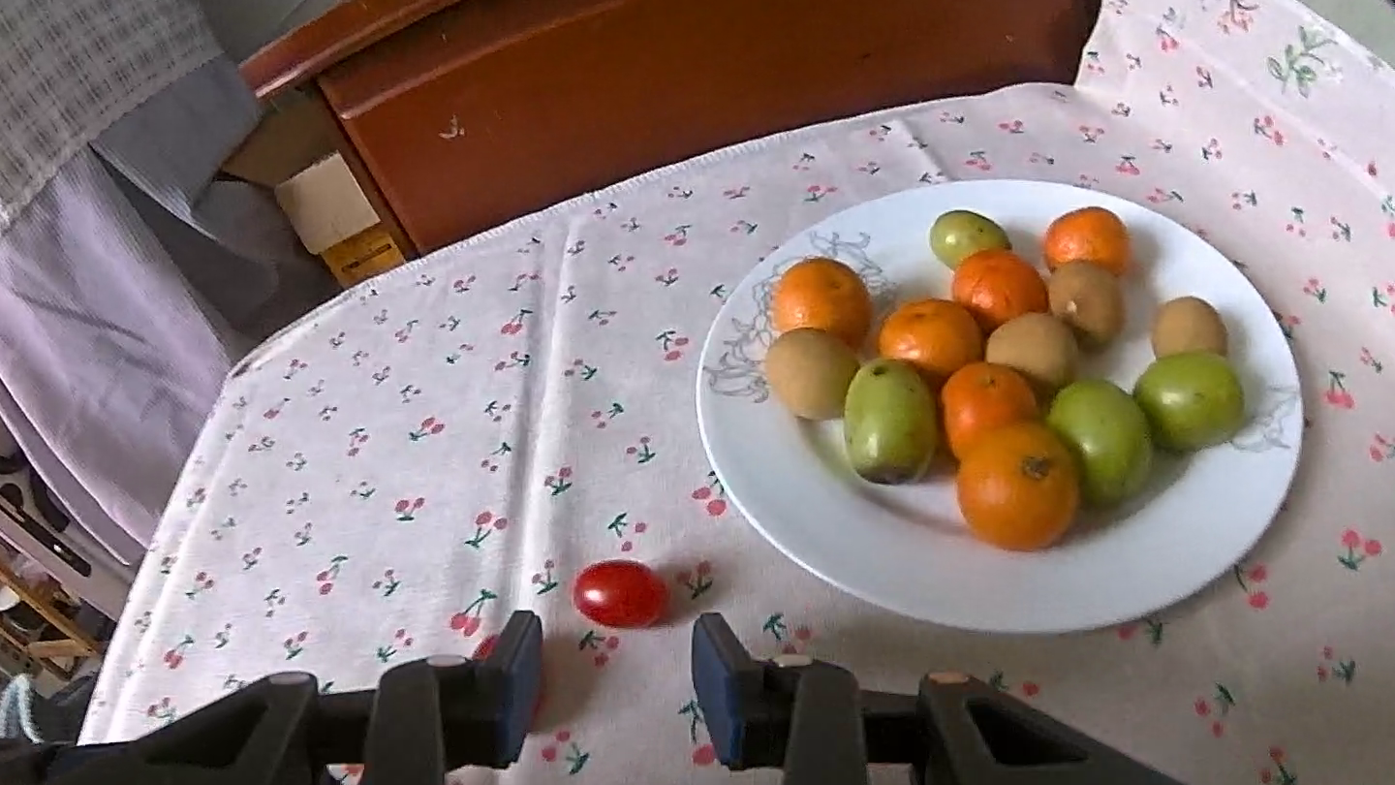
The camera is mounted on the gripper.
In the picture, is moving to the orange at [1015, 484] from the centre a move away from or towards the right edge?
towards
Between the oval red fruit at [611, 593] and the orange at [1015, 484], which would max() with key set to pixel x return, the oval red fruit at [611, 593] or the orange at [1015, 484]?
the orange
A curtain drawn sideways across the camera's view hides the green fruit at [1096, 418] sooner than the oval red fruit at [611, 593]. Was it drawn from the right or left?
right
